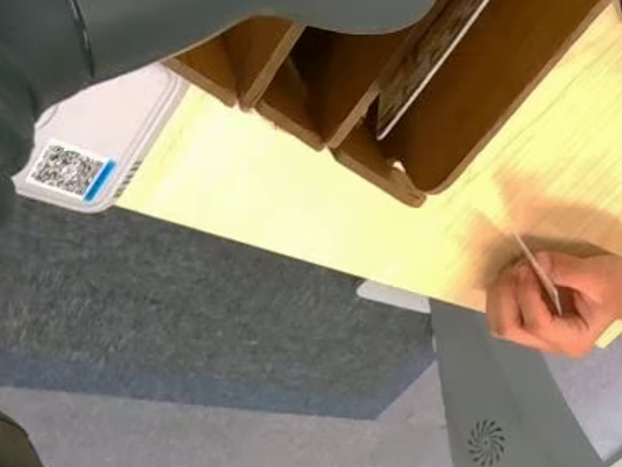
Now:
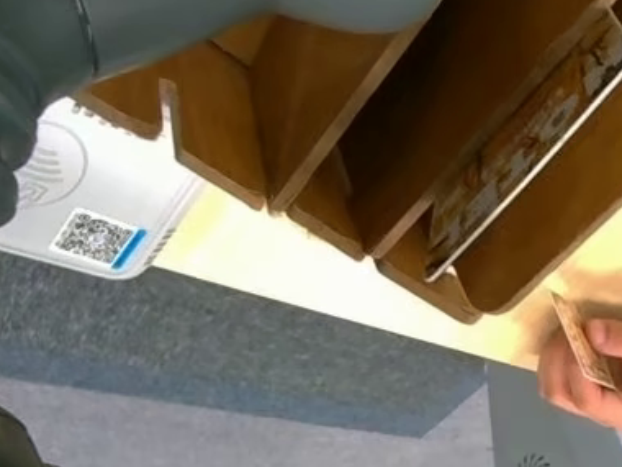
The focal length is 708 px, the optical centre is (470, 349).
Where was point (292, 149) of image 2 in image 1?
[255, 55]
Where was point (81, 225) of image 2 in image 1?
[55, 156]
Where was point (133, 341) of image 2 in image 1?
[76, 335]
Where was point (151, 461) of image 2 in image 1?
[101, 459]
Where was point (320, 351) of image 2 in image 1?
[268, 337]
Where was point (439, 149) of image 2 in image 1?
[381, 48]
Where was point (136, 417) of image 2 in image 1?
[83, 414]
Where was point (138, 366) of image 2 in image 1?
[82, 361]
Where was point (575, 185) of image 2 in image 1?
[495, 76]
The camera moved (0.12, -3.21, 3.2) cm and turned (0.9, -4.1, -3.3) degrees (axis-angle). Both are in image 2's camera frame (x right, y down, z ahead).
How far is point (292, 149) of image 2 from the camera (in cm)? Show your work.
In image 1: (255, 55)
Lens distortion: small
Without the rotation = (255, 55) rotated by (-0.9, 4.1, 3.3) degrees = (327, 63)
Parallax in y = 63 - 149 = -86 px
Pixels from centre = 63 - 349 = -286 px
Depth = (focal length * move down - pixels from centre * move ahead) / parallax = (708 * (-3.21) - (-286) * 3.2) / (-86) = (-2272.68 - (-915.2)) / (-86) = -1357.48 / (-86) = 15.8 cm
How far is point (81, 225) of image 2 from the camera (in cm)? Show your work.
In image 1: (55, 156)
Lens distortion: small
Without the rotation = (55, 156) rotated by (-0.9, 4.1, 3.3) degrees = (133, 154)
Parallax in y = 154 - 225 = -71 px
Pixels from centre = 154 - 349 = -195 px
Depth = (focal length * move down - pixels from centre * move ahead) / parallax = (708 * (-3.21) - (-195) * 3.2) / (-71) = (-2272.68 - (-624)) / (-71) = -1648.68 / (-71) = 23.2 cm
